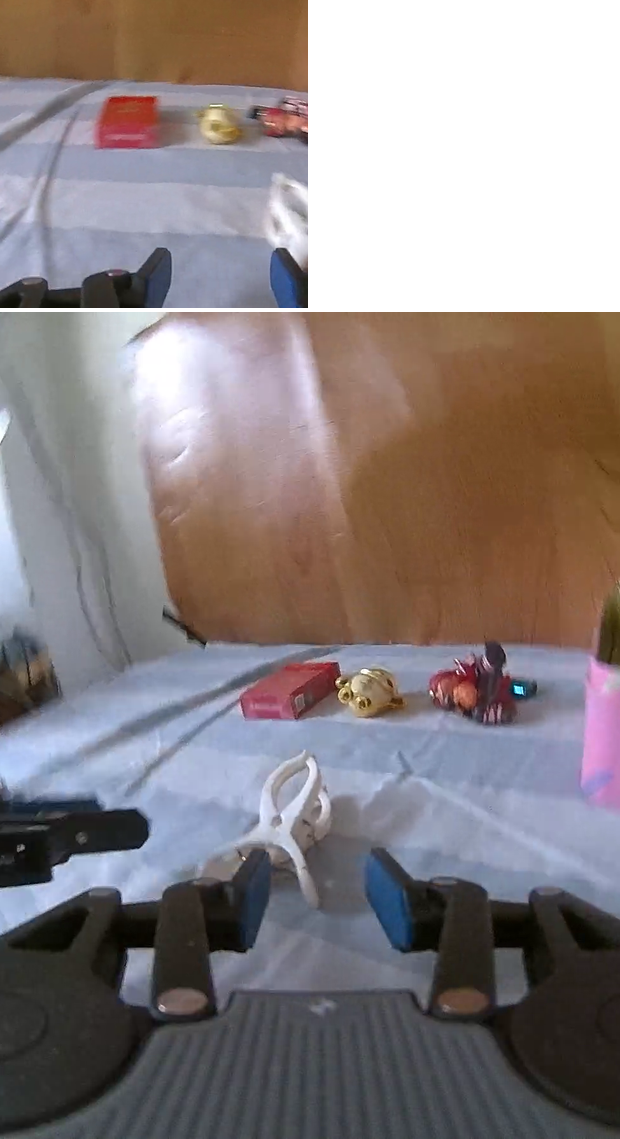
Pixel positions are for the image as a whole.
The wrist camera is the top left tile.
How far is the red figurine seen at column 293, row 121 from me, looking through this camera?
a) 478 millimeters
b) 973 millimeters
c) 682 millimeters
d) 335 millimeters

d

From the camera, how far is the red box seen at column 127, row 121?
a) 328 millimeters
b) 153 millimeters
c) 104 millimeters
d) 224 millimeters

a

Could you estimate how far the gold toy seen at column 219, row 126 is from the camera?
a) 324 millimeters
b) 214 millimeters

a

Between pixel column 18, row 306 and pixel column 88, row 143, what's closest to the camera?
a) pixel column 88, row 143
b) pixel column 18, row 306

b

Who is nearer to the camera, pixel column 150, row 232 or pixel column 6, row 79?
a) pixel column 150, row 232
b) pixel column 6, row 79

a

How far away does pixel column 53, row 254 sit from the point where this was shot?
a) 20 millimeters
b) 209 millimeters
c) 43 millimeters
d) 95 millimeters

b

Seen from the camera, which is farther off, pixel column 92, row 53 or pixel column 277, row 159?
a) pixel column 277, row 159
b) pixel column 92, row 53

b

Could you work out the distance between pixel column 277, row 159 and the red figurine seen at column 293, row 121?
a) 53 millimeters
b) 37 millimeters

a

